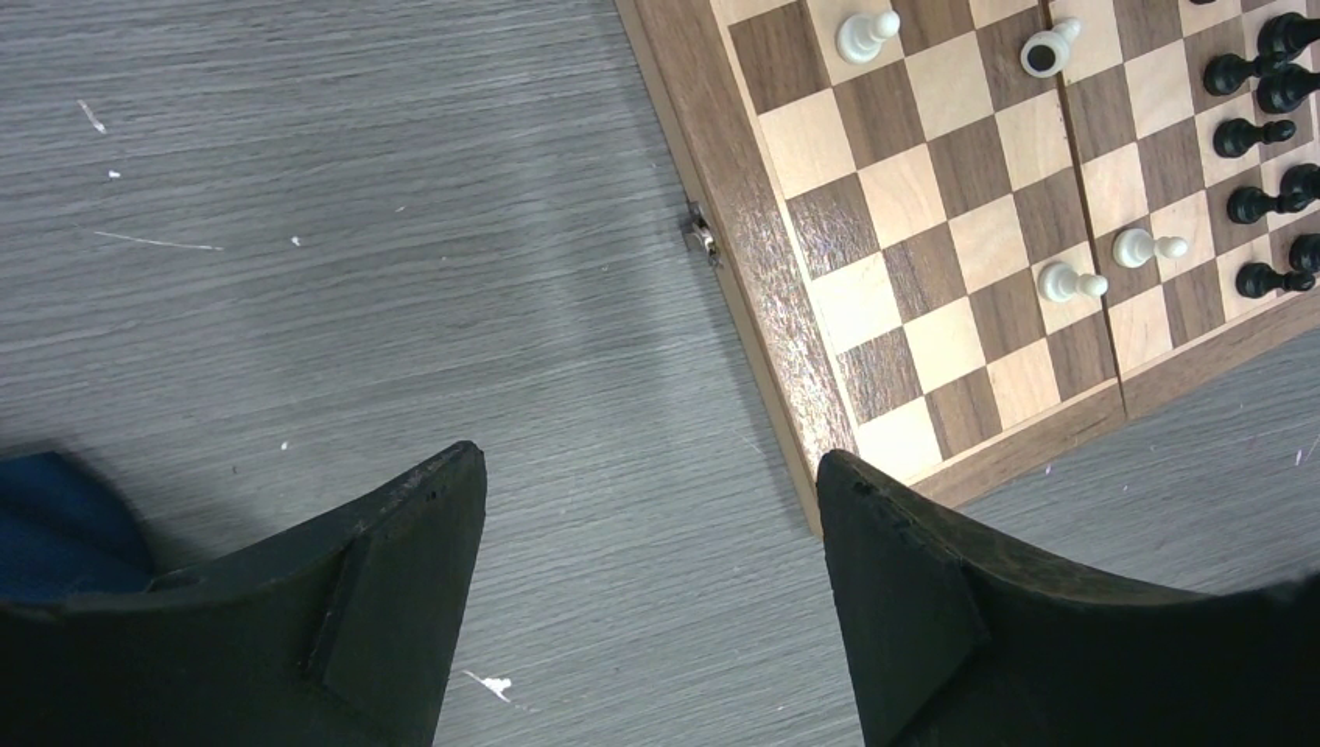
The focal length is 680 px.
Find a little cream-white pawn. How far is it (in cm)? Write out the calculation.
Pixel: (1060, 284)
Edges: (1039, 281), (1105, 281)
Size in the image = 1105 - 1039 = 66 px
Physical size ≈ 2.4 cm
Depth = focal length · physical size / size in the image = 680 · 2.4 / 66 = 24.7 cm
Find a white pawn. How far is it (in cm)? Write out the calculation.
Pixel: (867, 30)
Edges: (836, 41), (895, 35)
Size in the image = √((895 - 836)² + (41 - 35)²) = 59 px
Physical size ≈ 2.0 cm
Depth = focal length · physical size / size in the image = 680 · 2.0 / 59 = 23.1 cm
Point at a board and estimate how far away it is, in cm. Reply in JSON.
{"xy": [891, 179], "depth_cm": 24.7}
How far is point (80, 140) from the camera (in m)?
0.211
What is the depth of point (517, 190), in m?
0.243
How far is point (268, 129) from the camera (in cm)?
22.2
